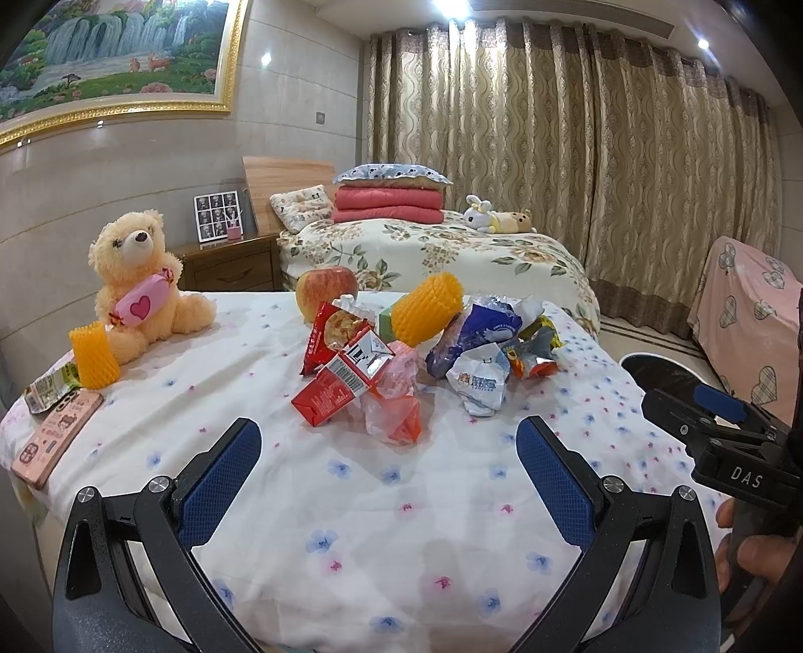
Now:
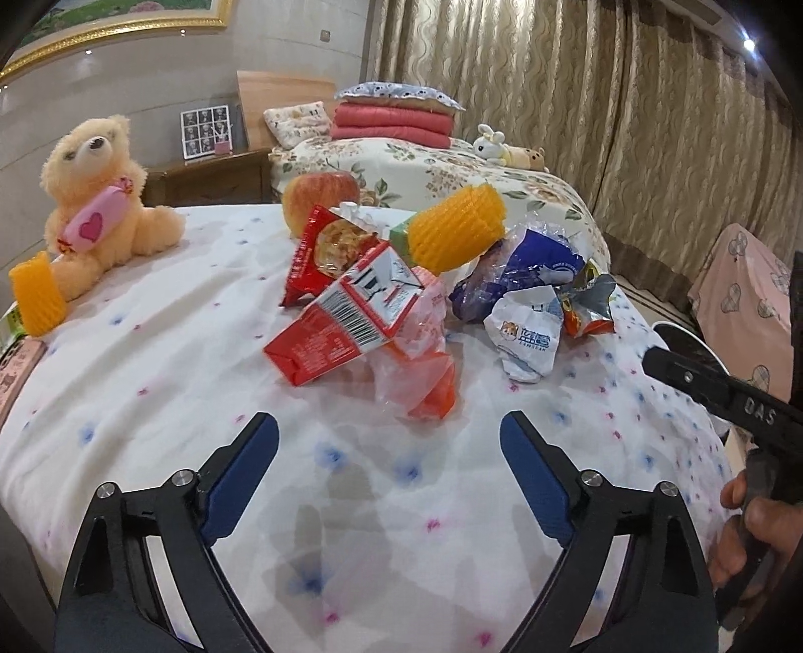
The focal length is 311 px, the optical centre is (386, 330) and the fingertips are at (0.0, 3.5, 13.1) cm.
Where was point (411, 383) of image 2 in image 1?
[388, 416]
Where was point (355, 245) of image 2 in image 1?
[352, 329]
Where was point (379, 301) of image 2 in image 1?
[363, 364]
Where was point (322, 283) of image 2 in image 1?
[330, 356]
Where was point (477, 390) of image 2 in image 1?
[442, 424]
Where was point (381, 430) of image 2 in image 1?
[372, 451]
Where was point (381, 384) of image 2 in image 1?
[368, 417]
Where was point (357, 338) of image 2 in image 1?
[351, 387]
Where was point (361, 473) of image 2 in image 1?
[358, 477]
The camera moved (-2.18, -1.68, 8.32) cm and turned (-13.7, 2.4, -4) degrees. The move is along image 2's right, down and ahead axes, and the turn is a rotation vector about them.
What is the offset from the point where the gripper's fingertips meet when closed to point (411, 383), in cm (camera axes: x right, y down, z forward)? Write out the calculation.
In image 1: (388, 416)
Lens distortion: small
With the camera's turn undone = (388, 416) rotated by (13.7, -2.4, 4) degrees = (372, 339)
Shift in y = 339 - 383 = -44 px
Pixels from centre = 339 - 330 = 9 px
Depth = (focal length * move down - pixels from centre * move ahead) / shift = (311 * (-1.68) - 9 * 8.32) / (-44) = (-522.48 - 74.88) / (-44) = -597.36 / (-44) = 13.6 cm
Right of the camera = (x - centre x) * depth / focal length = (411 - 386) * 13.6 / 311 = 1.1 cm
Down from the camera = (y - centre y) * depth / focal length = (383 - 330) * 13.6 / 311 = 2.3 cm
From the fingertips = (right, down, depth) - fingertips = (1.1, 2.3, 13.6) - (0.0, 3.5, 13.1) = (1.1, -1.2, 0.5) cm
Would the fingertips close on that exact spot? maybe
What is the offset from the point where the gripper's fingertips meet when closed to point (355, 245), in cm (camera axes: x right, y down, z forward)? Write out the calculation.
In image 1: (352, 329)
Lens distortion: too large to triangulate
Estimated depth ≈ 21.7 cm
Right of the camera ≈ -2.2 cm
Down from the camera ≈ -6.1 cm
From the fingertips = (right, down, depth) - fingertips = (-2.2, -6.1, 21.7) - (0.0, 3.5, 13.1) = (-2.2, -9.6, 8.6) cm
Would the fingertips close on that exact spot? no
